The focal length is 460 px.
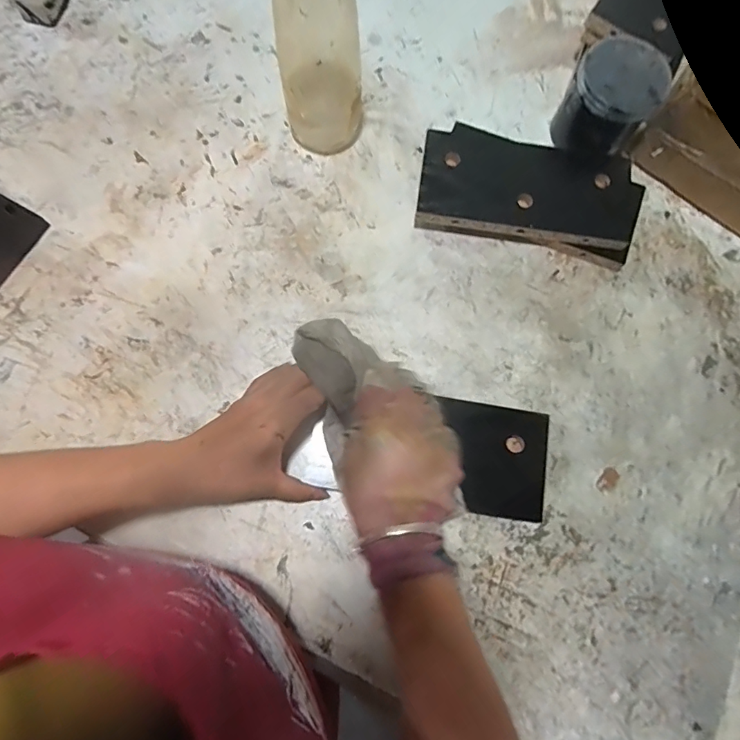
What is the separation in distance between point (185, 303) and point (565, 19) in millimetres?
539

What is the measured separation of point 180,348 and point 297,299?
0.119 m

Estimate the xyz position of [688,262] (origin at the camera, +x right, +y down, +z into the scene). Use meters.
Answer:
(0.328, -0.111, 0.470)

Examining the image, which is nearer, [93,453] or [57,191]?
[93,453]

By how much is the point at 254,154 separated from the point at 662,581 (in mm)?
565

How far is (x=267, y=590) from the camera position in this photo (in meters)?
0.383

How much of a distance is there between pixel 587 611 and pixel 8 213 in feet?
2.020

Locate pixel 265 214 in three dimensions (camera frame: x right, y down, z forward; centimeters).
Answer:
(-10.7, -15.9, 46.6)

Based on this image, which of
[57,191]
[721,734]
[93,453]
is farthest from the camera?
[57,191]

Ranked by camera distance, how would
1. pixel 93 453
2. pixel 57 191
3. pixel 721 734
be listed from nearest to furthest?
pixel 93 453 < pixel 721 734 < pixel 57 191

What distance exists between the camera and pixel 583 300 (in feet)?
1.495

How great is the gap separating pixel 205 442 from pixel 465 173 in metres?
0.351

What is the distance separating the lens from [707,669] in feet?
1.266

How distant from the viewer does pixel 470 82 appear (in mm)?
507

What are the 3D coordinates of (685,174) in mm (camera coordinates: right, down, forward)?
(321, -199, 464)

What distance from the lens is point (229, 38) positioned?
516mm

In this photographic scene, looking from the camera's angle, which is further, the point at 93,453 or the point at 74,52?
the point at 74,52

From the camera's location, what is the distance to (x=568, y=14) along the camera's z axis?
53.3 centimetres

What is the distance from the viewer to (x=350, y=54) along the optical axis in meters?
0.386

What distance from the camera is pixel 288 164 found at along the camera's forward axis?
480mm

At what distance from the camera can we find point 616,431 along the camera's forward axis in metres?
0.427

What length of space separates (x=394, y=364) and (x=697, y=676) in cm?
36.6

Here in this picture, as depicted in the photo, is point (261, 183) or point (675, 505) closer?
point (675, 505)
